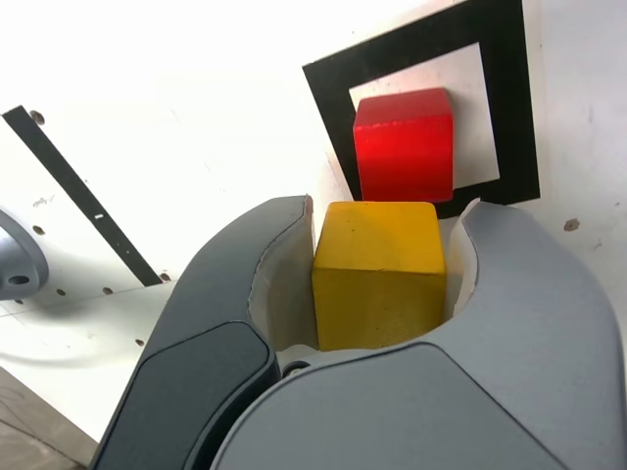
Operator: Check: the red cube at 405,142 nearer than 9 inches to camera? True or false?
Robot: True
Operator: How long would a straight line from the yellow cube at 377,275 to the red cube at 405,142 be? I need it in inches. Roughly is fine. Number only.
Robot: 3
Operator: Distance of the yellow cube at 377,275 from the lens? I need it in inches. Roughly is fine. Number only.
Robot: 4
Operator: the point at 226,211 vs the point at 153,275, which is further away
Robot: point at 153,275
Operator: Please give distance of the point at 226,211 from the point at 599,26. I need it in inches. Roughly is fine. Number only.
Robot: 8
